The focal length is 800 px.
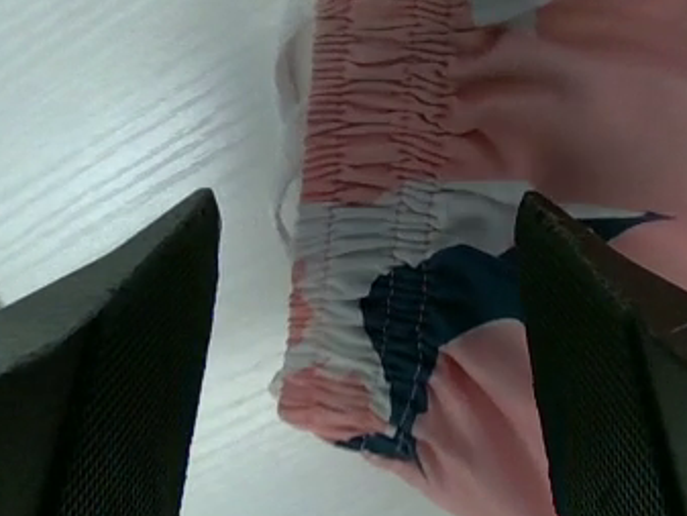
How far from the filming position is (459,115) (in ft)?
0.567

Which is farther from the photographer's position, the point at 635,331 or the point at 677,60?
the point at 677,60

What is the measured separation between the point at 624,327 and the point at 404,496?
138 millimetres

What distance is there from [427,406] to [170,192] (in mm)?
89

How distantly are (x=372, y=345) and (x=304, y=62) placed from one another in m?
0.076

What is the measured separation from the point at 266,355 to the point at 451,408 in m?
0.061

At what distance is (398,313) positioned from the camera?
0.597 ft

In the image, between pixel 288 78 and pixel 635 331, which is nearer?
pixel 635 331

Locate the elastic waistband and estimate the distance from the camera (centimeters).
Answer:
[398,192], 17.7 centimeters

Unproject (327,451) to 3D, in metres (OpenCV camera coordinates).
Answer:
(-0.005, 0.054, 0.231)

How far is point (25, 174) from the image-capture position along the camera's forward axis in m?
0.213

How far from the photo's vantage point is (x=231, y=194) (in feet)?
0.701

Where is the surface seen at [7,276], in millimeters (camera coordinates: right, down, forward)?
(-93, 4, 219)

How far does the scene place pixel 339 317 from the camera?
0.603 ft

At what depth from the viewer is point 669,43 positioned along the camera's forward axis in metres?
0.166

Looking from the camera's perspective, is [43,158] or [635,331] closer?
[635,331]

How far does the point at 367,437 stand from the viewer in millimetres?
189

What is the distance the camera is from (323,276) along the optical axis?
18.1 cm
